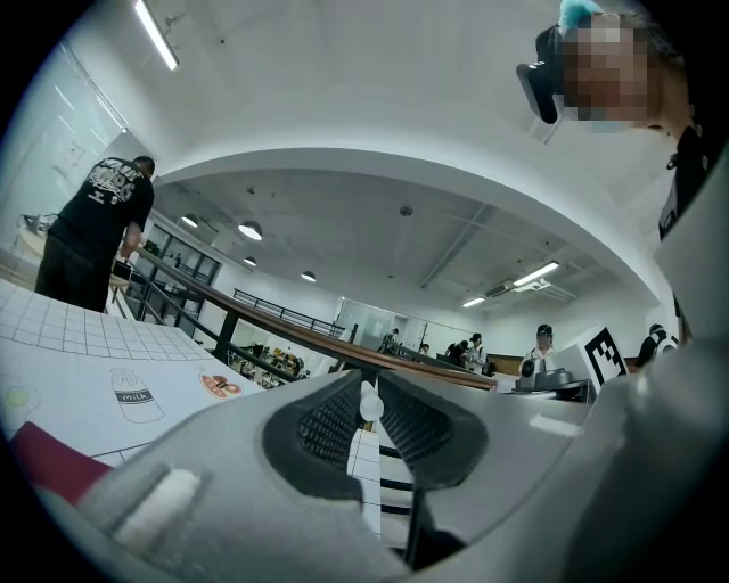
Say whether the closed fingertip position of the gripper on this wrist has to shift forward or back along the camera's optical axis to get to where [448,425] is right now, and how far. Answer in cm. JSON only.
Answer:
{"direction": "back", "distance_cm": 6.0}

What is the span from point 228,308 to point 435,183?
1.487 metres

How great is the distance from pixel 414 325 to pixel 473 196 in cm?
468.4

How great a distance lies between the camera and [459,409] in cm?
5.4

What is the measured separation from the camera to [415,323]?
526.8cm

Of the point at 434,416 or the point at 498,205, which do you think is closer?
the point at 434,416

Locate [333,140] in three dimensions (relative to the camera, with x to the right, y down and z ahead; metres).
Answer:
(-0.245, -1.088, 1.026)

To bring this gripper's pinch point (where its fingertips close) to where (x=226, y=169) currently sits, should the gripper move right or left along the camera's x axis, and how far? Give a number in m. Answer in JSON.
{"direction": "left", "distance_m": 1.517}

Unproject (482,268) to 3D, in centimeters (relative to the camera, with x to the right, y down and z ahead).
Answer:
(285.0, -48.5, 374.9)

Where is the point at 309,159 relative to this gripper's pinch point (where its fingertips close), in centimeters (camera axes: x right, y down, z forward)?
(-45.3, -105.2, 101.2)

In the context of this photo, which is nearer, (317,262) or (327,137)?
(327,137)

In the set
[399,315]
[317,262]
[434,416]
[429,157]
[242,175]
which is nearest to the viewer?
[434,416]

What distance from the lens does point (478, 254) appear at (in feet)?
11.004

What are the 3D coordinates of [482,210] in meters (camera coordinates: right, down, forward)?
(1.882, -1.266, 2.343)

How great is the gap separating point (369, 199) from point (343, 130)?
196.2 centimetres

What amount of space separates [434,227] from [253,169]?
306.4 cm

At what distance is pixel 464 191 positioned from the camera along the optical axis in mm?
1014

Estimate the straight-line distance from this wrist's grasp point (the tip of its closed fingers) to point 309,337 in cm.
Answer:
66.0

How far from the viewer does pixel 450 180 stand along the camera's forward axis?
3.198ft

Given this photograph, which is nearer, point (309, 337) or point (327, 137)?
point (309, 337)

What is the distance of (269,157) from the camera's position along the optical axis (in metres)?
1.147

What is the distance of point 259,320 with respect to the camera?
0.728 meters

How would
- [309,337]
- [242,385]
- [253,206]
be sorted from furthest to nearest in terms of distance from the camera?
[253,206] → [309,337] → [242,385]

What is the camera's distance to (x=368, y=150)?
0.956m

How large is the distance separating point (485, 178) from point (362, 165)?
0.835 meters

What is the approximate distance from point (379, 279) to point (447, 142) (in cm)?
484.5

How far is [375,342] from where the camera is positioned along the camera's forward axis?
5.139 metres
